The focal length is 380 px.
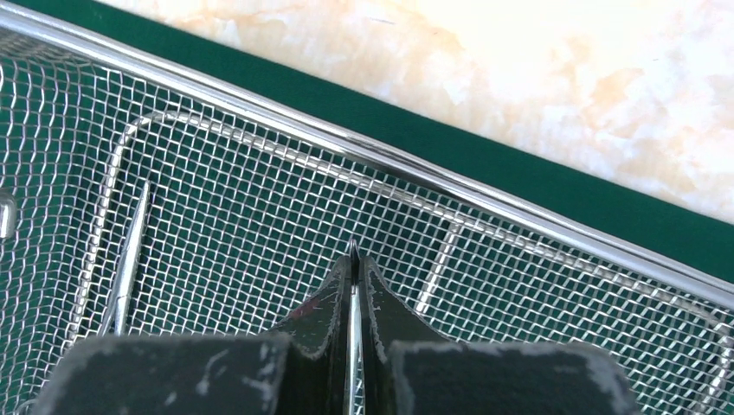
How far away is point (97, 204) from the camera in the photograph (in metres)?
0.171

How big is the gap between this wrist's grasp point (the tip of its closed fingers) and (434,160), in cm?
5.7

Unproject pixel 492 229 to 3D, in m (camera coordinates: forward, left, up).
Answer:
(0.170, -0.057, -0.009)

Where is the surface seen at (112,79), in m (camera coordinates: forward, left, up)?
(0.159, 0.110, 0.056)

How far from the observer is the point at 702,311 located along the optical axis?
174 mm

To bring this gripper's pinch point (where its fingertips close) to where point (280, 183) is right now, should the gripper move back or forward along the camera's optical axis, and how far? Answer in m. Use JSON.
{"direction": "forward", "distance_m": 0.019}

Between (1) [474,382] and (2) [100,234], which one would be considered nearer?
(1) [474,382]

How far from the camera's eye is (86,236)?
0.176 m

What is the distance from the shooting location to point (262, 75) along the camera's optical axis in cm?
16.3

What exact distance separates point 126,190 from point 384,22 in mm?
139

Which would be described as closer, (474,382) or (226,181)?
(474,382)

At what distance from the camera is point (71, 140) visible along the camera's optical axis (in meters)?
0.163

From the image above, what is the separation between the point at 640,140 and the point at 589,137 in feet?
0.075

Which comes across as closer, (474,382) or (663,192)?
(474,382)

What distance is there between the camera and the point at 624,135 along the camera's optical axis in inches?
6.49

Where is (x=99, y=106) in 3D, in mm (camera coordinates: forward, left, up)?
(163, 118, 46)

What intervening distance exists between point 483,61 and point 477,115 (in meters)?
0.023

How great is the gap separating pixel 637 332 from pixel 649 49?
130 millimetres

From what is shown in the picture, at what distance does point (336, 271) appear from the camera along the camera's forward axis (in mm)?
119

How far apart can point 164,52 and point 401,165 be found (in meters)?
0.127

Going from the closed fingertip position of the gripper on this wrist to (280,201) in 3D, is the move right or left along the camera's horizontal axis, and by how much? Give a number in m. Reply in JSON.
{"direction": "left", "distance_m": 0.035}

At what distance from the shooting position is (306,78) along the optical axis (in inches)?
6.41

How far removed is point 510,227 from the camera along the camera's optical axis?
0.169 meters

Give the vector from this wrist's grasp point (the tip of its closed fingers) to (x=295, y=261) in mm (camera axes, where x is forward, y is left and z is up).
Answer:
(24, 29, -3)

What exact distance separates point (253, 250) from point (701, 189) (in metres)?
0.207
